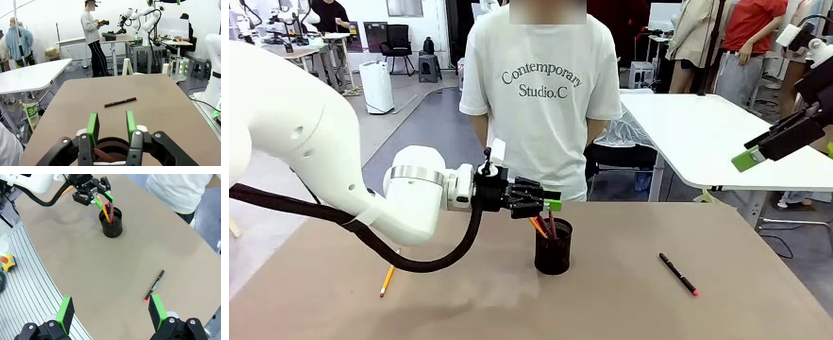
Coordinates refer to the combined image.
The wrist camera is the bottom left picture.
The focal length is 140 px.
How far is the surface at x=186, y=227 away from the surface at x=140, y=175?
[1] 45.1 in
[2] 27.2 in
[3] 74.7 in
[3]

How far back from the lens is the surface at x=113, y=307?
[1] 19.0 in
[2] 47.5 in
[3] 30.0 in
[1]

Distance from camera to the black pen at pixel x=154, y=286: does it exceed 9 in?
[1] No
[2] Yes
[2]

